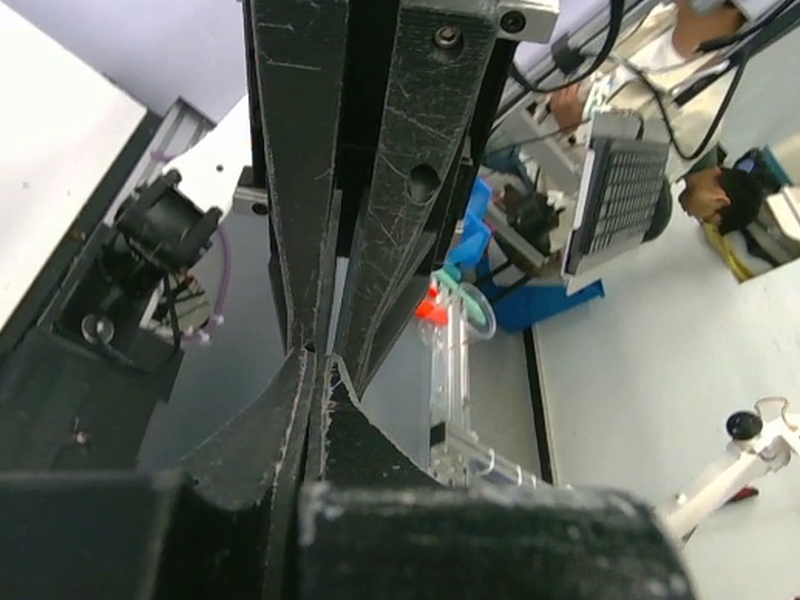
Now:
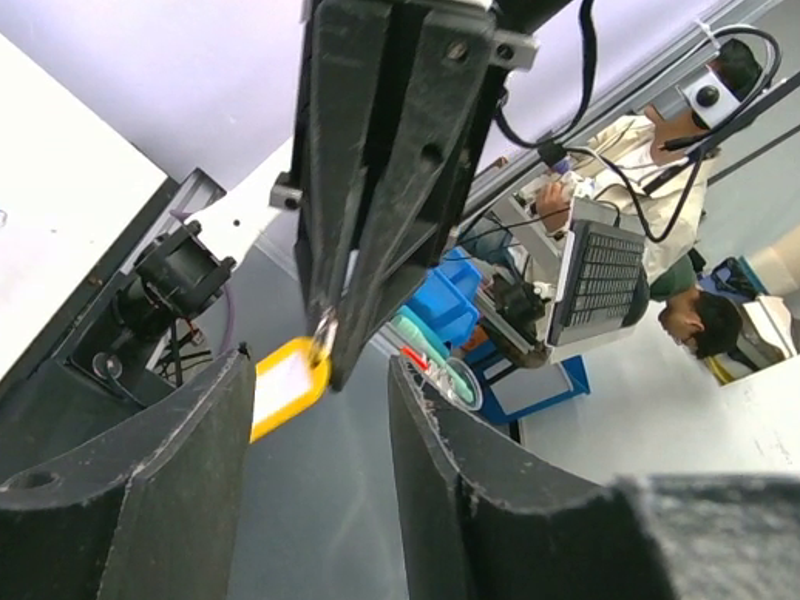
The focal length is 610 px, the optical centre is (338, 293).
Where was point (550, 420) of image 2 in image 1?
[564, 324]
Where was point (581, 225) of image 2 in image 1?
[602, 143]
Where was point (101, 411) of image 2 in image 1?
[94, 377]
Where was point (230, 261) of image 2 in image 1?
[216, 211]
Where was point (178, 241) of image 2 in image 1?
[157, 193]
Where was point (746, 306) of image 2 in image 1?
[769, 199]
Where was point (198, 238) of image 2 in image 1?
[179, 187]
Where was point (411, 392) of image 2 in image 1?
on the gripper
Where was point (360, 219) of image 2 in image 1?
moved
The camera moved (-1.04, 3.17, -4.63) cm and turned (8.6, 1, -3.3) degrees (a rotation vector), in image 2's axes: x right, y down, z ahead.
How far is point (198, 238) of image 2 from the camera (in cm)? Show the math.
In image 1: (179, 187)
Lens distortion: small
Corrected for the turn = (179, 187) rotated by (-8.6, -1, 3.3) degrees = (174, 270)
Shift in y = 270 - 238 = 32 px
Pixels from centre = 270 - 293 = -23 px
Depth = (focal length * move down - pixels from centre * move ahead) / shift = (610 * 3.17 - (-23) * (-4.63)) / 32 = (1933.7 - 106.49) / 32 = 1827.21 / 32 = 57.1 cm
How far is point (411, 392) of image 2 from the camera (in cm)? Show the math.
In image 1: it moves with the camera, so can't triangulate
Depth: about 11.2 cm
